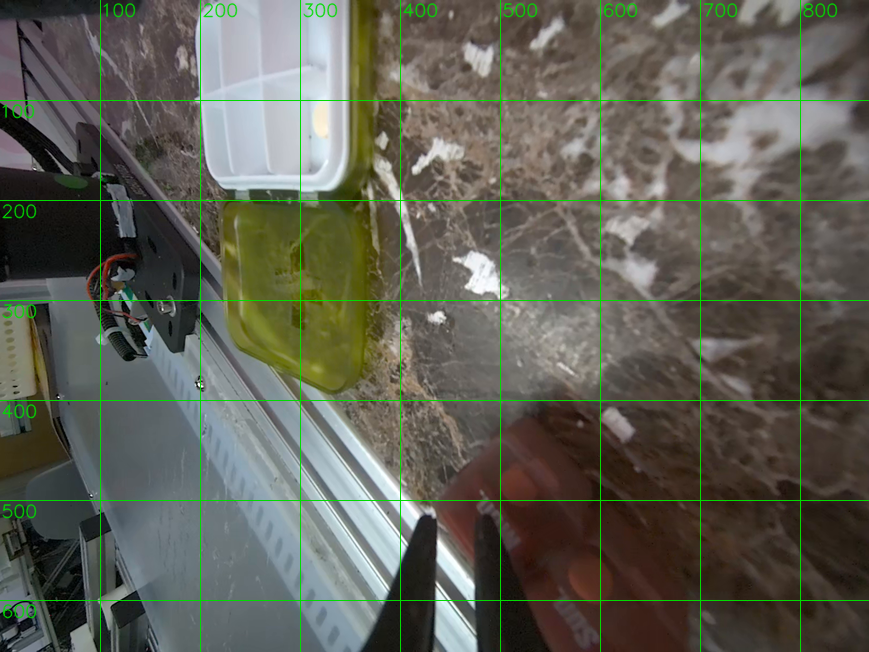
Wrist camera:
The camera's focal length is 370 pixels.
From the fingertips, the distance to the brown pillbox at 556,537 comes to 0.026 m.
